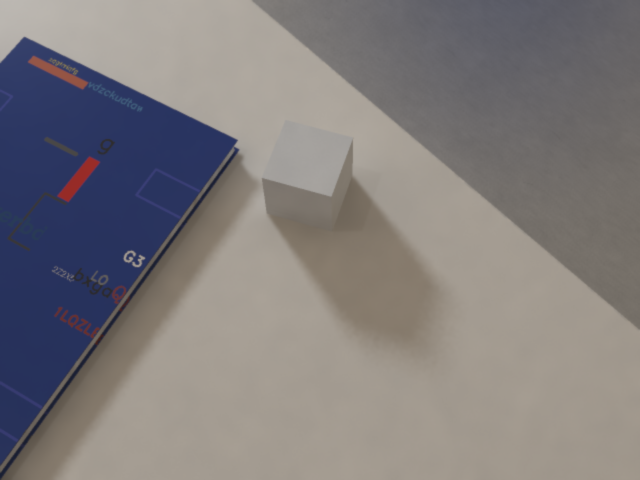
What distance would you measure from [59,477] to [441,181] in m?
0.219

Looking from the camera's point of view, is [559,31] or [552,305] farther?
[559,31]

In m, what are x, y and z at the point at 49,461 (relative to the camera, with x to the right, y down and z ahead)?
(-0.114, 0.093, 0.398)

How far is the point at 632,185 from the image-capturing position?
1.450 m

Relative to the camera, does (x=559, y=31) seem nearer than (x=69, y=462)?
No

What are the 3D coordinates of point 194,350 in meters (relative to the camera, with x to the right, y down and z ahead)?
(-0.056, 0.049, 0.420)

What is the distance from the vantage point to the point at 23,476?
1.297ft

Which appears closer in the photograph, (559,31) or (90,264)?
(90,264)

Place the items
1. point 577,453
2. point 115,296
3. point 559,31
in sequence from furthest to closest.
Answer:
point 559,31, point 115,296, point 577,453

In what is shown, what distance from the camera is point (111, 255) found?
0.431 m

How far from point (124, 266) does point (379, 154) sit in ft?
0.442

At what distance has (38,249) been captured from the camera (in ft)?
1.420

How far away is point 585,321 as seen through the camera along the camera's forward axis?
423 millimetres

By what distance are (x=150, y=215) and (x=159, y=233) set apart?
0.035ft

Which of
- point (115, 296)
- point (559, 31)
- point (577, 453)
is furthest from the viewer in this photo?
point (559, 31)

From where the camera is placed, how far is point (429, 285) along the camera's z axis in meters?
0.432

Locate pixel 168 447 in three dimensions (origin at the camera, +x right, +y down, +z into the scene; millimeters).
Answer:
(-64, 88, 400)

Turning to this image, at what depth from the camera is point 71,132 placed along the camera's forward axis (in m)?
0.462

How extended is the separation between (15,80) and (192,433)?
8.07 inches

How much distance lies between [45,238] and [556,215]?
1.104 metres

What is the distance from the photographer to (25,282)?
1.395 feet

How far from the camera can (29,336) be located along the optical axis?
41.3 cm

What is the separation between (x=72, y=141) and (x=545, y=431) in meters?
0.258
